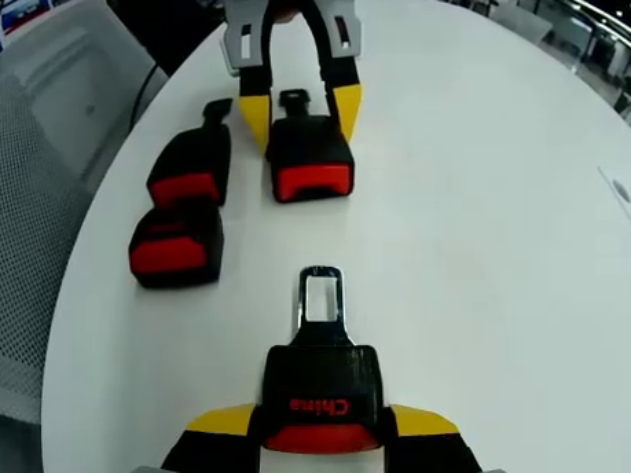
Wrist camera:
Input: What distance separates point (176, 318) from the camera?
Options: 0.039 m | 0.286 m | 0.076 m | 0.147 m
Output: 0.147 m
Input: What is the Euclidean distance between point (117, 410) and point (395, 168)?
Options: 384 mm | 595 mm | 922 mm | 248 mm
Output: 248 mm
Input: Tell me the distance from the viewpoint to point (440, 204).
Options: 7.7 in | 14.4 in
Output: 7.7 in
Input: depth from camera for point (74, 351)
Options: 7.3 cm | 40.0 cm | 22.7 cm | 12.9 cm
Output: 12.9 cm
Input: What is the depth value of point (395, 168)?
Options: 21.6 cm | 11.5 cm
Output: 21.6 cm
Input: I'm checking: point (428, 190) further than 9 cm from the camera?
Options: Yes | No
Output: Yes
